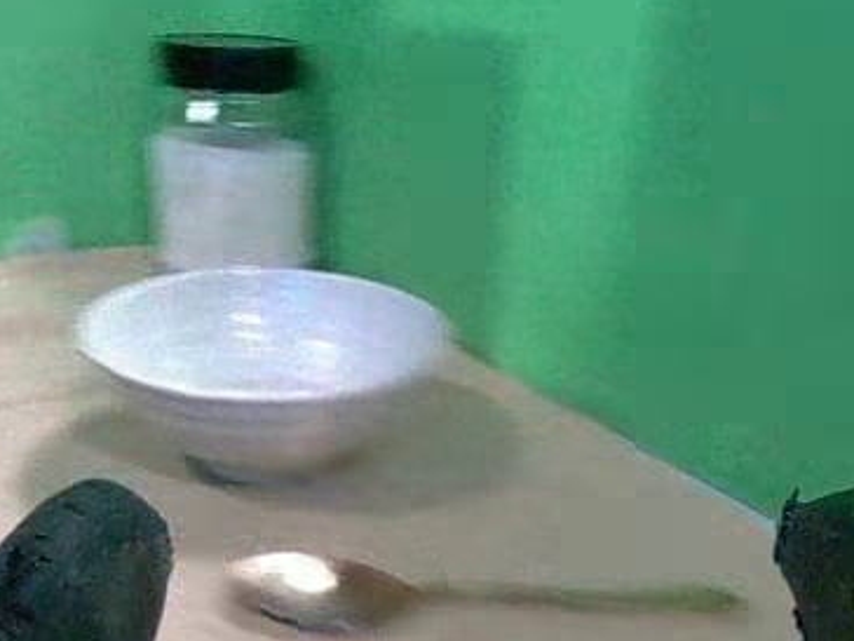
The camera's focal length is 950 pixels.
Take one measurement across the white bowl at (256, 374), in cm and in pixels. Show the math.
True size ≈ 12.2 cm
Edge pixels: (111, 374), (430, 374)
Apparent size = 430 - 111 = 319 px
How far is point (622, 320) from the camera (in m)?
0.462
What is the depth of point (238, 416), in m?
0.350
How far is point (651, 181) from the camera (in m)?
0.434
